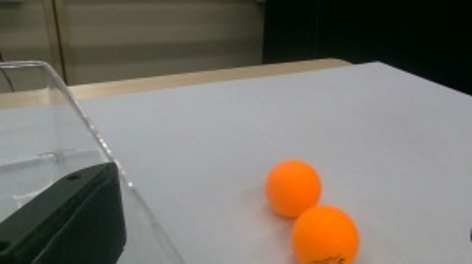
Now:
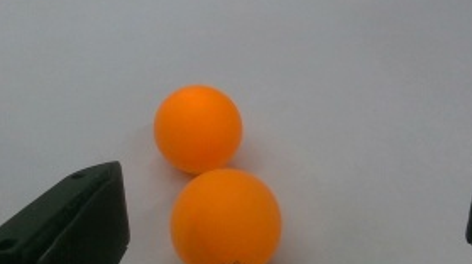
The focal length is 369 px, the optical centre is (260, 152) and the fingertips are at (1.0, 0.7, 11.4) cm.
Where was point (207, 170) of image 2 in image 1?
[307, 209]
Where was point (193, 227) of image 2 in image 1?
[307, 237]
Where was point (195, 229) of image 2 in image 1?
[309, 237]
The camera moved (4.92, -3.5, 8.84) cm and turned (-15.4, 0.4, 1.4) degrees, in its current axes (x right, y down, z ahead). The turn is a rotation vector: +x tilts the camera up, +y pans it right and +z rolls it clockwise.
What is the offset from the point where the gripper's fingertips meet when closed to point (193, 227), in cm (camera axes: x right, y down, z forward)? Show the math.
Same point in image 1: (307, 237)
Lens distortion: small
Corrected for the turn = (307, 237) rotated by (15.4, -0.4, -1.4) degrees = (304, 135)
Parallax in x = 304 - 193 = 111 px
Pixels from centre = 304 - 260 = 44 px
Depth = (focal length * move right - pixels from centre * move ahead) / parallax = (369 * 4.92 - 44 * 8.84) / 111 = (1815.48 - 388.96) / 111 = 1426.52 / 111 = 12.9 cm
Right of the camera = (x - centre x) * depth / focal length = (193 - 260) * 12.9 / 369 = -2.3 cm
Down from the camera = (y - centre y) * depth / focal length = (227 - 152) * 12.9 / 369 = 2.6 cm
From the fingertips = (right, down, depth) - fingertips = (-2.3, 2.6, 12.9) - (1.0, 0.7, 11.4) = (-3.3, 1.9, 1.5) cm
If I closed now, would that point be between the fingertips? no
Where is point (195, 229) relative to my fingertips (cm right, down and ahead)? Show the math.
Same point in image 1: (309, 237)
Lens distortion: small
Corrected for the turn = (309, 237) rotated by (15.4, -0.4, -1.4) degrees = (306, 135)
Parallax in x = 306 - 195 = 111 px
Pixels from centre = 306 - 260 = 46 px
Depth = (focal length * move right - pixels from centre * move ahead) / parallax = (369 * 4.92 - 46 * 8.84) / 111 = (1815.48 - 406.64) / 111 = 1408.84 / 111 = 12.7 cm
Right of the camera = (x - centre x) * depth / focal length = (195 - 260) * 12.7 / 369 = -2.2 cm
Down from the camera = (y - centre y) * depth / focal length = (229 - 152) * 12.7 / 369 = 2.7 cm
From the fingertips = (right, down, depth) - fingertips = (-2.2, 2.7, 12.7) - (1.0, 0.7, 11.4) = (-3.2, 2.0, 1.3) cm
If I closed now, would that point be between the fingertips? no
